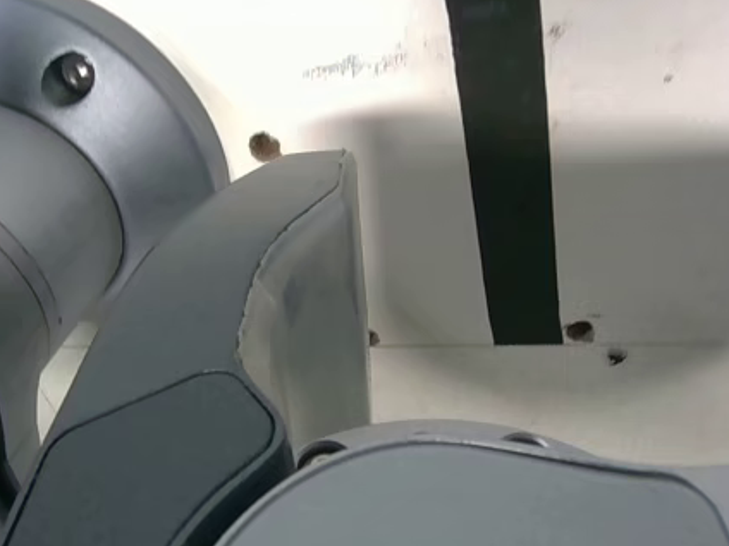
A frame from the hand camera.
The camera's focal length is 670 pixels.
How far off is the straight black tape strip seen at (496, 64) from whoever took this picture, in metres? Close to 0.152 metres.
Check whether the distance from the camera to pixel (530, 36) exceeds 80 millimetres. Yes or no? Yes.
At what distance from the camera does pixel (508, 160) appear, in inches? Its depth is about 6.6 inches.
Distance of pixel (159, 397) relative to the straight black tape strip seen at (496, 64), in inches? It comes to 4.4 inches.
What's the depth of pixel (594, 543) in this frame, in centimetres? Roughly 5.4 centimetres from the viewpoint.
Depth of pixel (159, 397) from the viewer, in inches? 2.9 inches.
